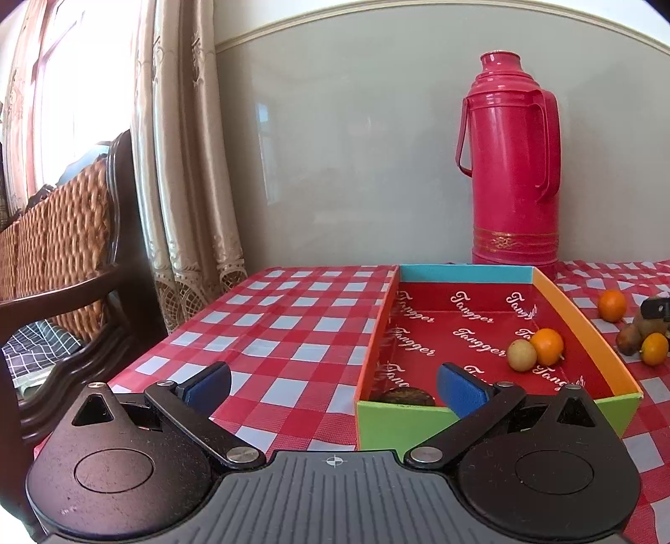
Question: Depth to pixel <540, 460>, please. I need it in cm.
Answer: The camera is 5.0 cm from pixel <540, 460>.

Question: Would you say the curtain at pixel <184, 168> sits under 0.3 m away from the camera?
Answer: no

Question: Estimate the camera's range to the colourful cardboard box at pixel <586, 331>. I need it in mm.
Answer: Around 173 mm.

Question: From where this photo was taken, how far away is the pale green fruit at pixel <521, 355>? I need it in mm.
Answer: The camera is 216 mm from the pale green fruit at pixel <521, 355>.

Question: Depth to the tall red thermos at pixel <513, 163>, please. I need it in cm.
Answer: Approximately 34.5 cm.

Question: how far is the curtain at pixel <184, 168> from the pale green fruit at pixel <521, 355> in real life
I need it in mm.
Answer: Best guess: 613 mm.

